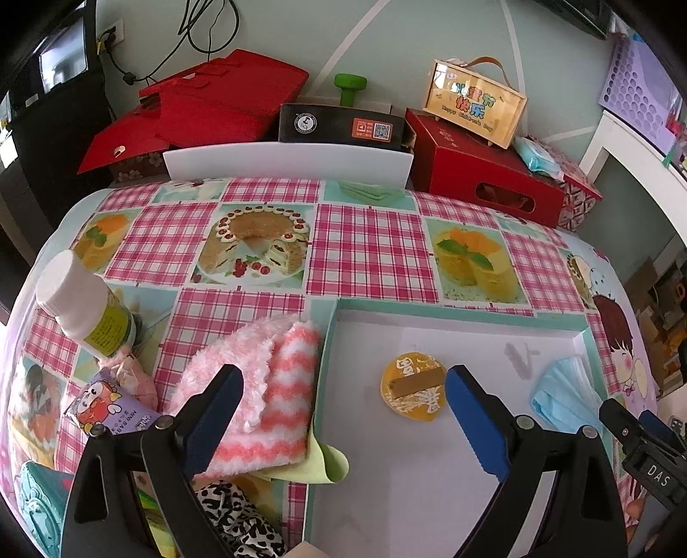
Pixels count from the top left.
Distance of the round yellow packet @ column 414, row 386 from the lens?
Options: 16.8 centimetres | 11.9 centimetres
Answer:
16.8 centimetres
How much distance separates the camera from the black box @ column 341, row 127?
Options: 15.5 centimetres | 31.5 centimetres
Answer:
31.5 centimetres
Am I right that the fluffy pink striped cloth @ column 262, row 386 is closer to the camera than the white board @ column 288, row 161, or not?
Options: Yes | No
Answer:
Yes
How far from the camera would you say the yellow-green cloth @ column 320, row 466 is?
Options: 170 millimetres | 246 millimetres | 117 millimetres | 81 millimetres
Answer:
117 millimetres
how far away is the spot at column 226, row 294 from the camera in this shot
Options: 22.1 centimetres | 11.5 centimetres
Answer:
22.1 centimetres
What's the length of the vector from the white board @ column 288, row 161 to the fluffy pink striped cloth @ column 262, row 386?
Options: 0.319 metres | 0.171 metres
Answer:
0.319 metres
